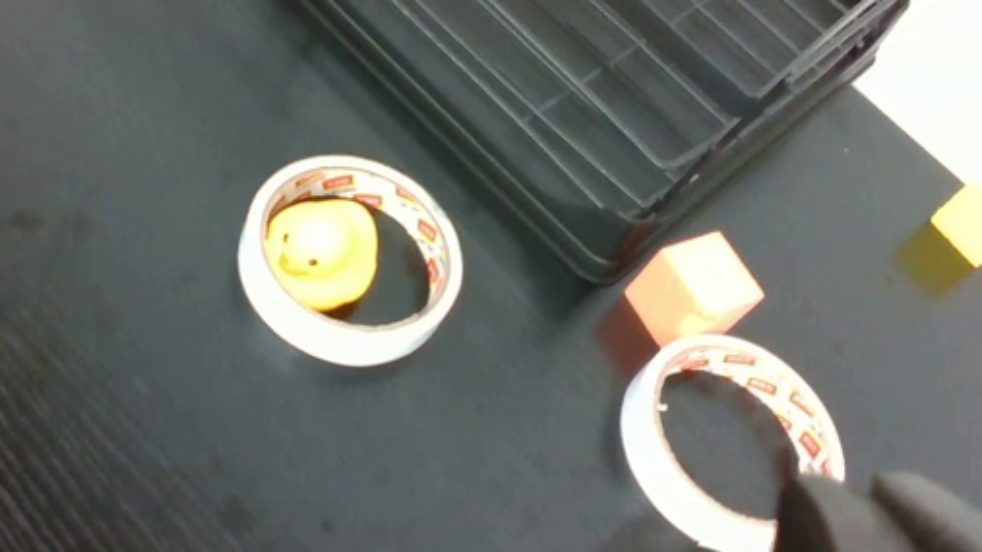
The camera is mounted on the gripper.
A snug case is made for the orange cube located at <696, 287> and another for the tape roll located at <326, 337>. Which case should the gripper reach for to store the tape roll, the smaller box or the bigger box?
The bigger box.
To drag the yellow cube located at <971, 221> toward the middle of the image, which side of it do you hold, left or right?
Left.
If you could just squeeze the orange cube located at <696, 287> through an opening, would the tape roll make it through that same opening?
No.
If you cropped rows off the top of the photo one at a time, which of the tape roll or the yellow cube located at <971, 221> would disappear first?
The yellow cube.
Hooking the yellow cube located at <971, 221> and towing it leftward across the picture would take it which way, away from the centre or toward the centre?
Toward the centre.
Put a dot at the midpoint of the tape roll and the orange cube located at <696, 287>: is the orange cube located at <696, 287> to the dot's left or right?
Right.
